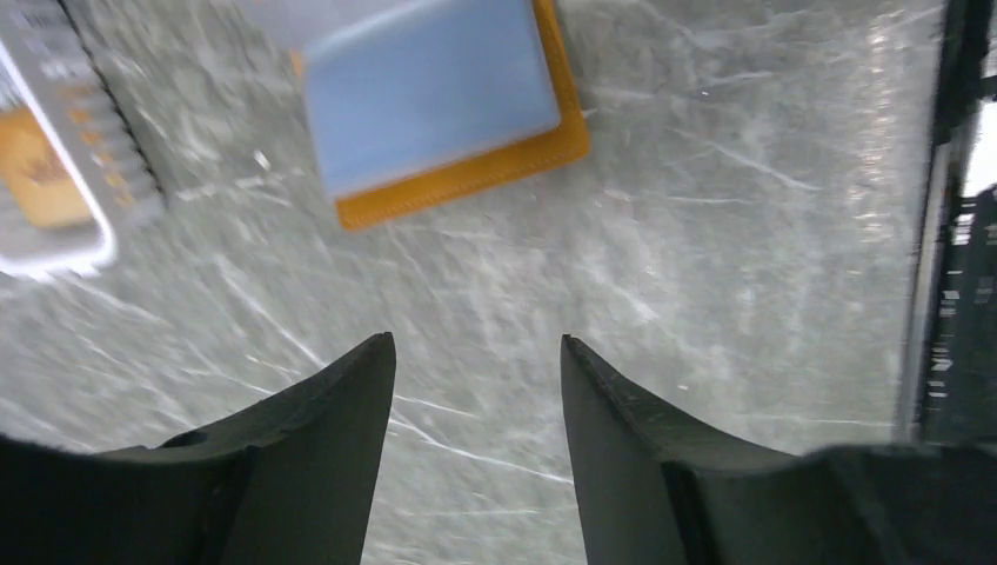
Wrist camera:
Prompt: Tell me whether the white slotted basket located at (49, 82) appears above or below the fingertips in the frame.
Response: above

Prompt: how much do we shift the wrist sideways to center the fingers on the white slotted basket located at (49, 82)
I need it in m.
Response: left by 0.183 m

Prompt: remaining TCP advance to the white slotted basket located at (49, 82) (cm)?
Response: 11.7 cm

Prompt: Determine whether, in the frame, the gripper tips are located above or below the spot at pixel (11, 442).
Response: above

